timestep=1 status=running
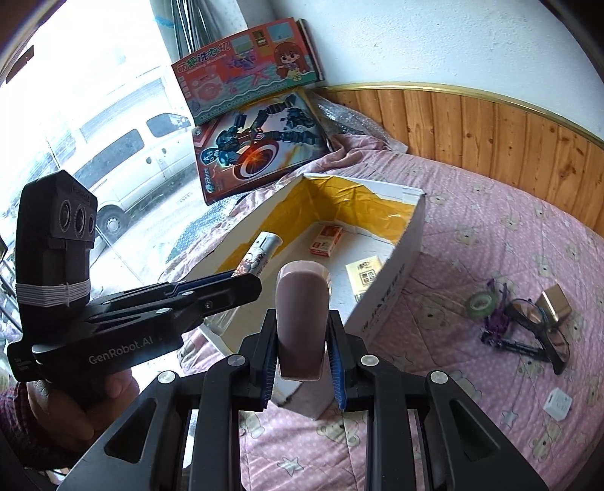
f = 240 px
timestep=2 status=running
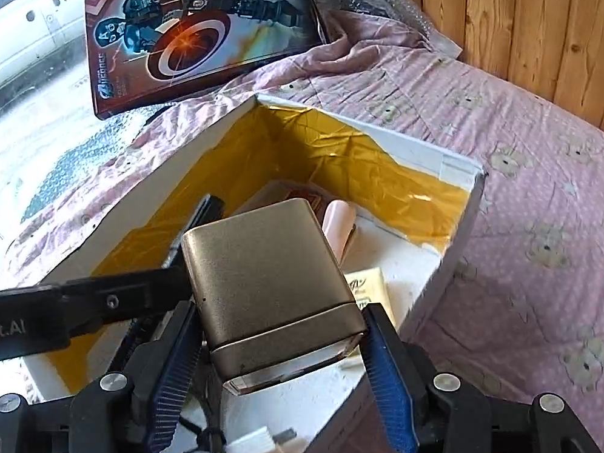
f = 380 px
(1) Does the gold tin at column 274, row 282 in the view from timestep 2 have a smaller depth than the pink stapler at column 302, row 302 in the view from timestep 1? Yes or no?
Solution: No
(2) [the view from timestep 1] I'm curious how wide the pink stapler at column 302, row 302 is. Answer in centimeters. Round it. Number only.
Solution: 2
